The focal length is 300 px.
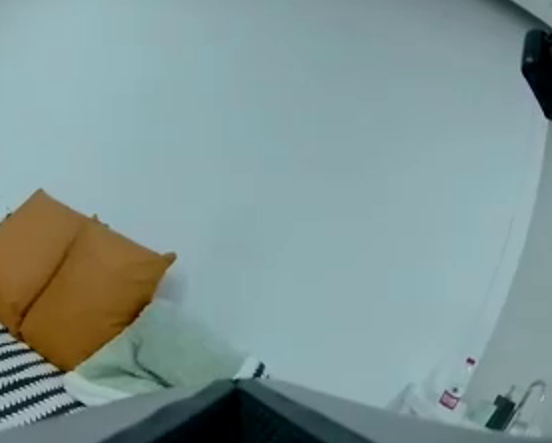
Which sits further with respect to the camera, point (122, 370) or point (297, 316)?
point (297, 316)

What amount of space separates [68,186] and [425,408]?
5.392 ft

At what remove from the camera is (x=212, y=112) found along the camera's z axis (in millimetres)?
1160

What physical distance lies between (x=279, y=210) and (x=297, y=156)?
0.22 meters

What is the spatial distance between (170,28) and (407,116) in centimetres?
114.0

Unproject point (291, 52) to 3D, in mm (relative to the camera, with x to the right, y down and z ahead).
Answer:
(81, -726, 1202)

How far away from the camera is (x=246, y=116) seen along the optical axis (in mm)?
1156

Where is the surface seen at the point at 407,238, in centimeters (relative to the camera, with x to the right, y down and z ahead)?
(49.0, 6.0, 107.9)

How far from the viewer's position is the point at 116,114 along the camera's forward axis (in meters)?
1.17

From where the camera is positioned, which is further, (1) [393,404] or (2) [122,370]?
(1) [393,404]

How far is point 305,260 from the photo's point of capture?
1069 millimetres

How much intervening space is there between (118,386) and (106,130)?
1.03 metres

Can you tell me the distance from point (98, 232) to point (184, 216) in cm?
32.2

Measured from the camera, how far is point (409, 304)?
1042 millimetres

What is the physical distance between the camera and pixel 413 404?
91.7 cm

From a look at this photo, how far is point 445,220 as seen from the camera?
1.09m

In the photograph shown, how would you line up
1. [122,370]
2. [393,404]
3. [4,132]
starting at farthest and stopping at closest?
[4,132], [393,404], [122,370]

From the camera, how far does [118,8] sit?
4.155 ft

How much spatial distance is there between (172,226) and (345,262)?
659mm

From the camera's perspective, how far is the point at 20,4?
131.8 centimetres

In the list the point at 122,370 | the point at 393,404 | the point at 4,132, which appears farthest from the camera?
the point at 4,132

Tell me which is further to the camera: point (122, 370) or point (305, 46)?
point (305, 46)

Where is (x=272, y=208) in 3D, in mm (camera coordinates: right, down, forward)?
(-14, -48, 1098)
